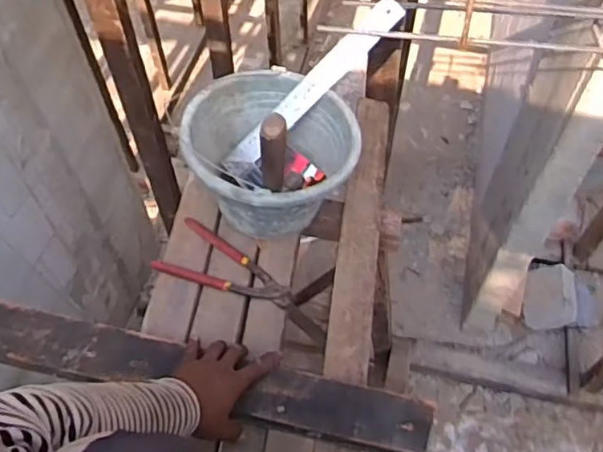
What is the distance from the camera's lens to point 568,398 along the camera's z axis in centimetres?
210.9

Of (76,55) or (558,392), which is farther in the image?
(558,392)

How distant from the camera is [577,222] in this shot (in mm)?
2473

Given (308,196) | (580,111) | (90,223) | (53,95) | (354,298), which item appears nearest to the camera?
(308,196)

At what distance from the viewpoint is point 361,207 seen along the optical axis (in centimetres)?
90.0

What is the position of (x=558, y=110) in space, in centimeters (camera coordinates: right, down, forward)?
(65.0, -29.1, 143.4)

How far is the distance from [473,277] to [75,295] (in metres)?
1.419

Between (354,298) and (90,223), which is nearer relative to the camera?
(354,298)

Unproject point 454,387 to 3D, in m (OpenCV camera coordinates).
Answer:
(0.573, 0.605, 2.149)

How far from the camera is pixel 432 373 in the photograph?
7.079 feet

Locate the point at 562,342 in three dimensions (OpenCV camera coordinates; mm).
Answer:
(1016, 454, 2213)

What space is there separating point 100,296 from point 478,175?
1686 millimetres

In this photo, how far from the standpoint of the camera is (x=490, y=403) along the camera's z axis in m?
2.138

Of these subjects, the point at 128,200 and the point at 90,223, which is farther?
the point at 128,200

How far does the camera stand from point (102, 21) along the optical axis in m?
1.184

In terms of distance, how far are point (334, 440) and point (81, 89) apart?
4.733ft

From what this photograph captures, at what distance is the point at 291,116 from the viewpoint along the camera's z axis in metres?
0.871

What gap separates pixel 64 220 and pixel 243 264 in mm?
1116

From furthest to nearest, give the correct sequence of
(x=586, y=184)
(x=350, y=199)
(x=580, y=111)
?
(x=586, y=184) → (x=580, y=111) → (x=350, y=199)

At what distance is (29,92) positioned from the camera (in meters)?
1.510

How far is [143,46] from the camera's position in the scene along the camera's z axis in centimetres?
274.6

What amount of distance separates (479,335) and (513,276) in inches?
17.40

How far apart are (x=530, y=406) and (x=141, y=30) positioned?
2297 millimetres
